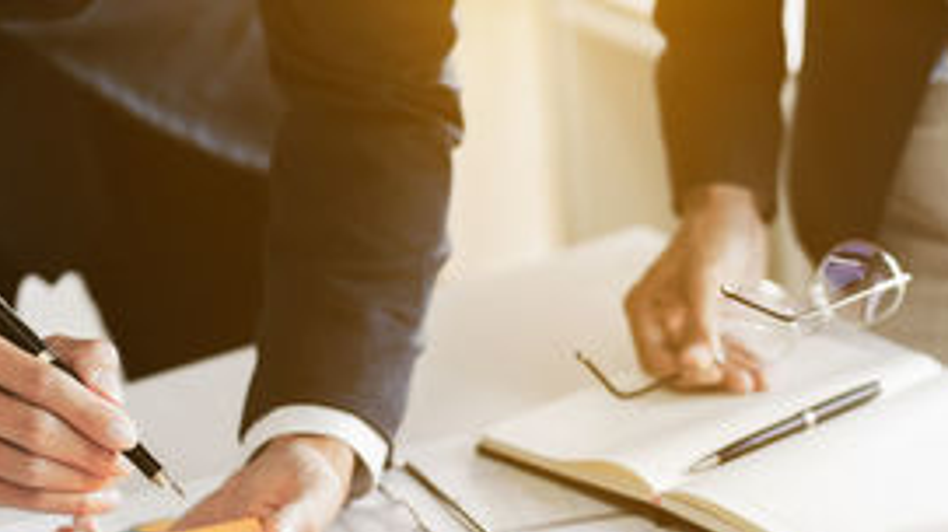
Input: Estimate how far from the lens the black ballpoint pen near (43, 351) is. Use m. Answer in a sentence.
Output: Looking through the camera, the black ballpoint pen near (43, 351) is about 1.214 meters away.
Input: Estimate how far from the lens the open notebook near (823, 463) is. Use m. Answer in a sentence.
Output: Looking through the camera, the open notebook near (823, 463) is about 1.267 meters away.
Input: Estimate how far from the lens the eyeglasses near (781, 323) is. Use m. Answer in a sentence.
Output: Looking through the camera, the eyeglasses near (781, 323) is about 1.368 meters away.
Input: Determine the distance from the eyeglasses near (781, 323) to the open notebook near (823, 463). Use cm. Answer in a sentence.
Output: The 3D distance between the eyeglasses near (781, 323) and the open notebook near (823, 463) comes to 12.2 centimeters.
